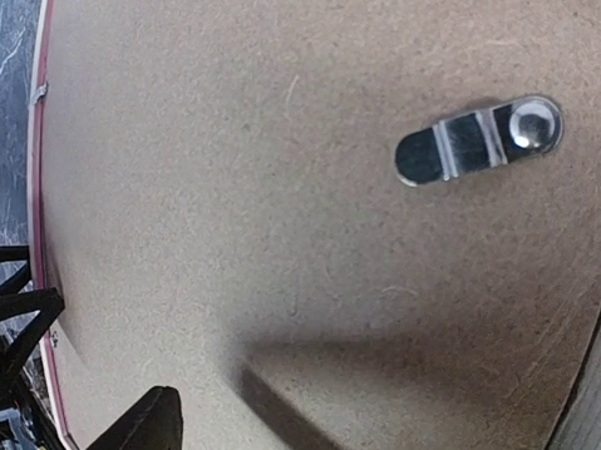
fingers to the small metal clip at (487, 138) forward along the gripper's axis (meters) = 0.01
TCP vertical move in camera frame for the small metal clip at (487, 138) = up
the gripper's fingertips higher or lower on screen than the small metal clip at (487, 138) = lower
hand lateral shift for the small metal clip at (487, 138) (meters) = right 0.03
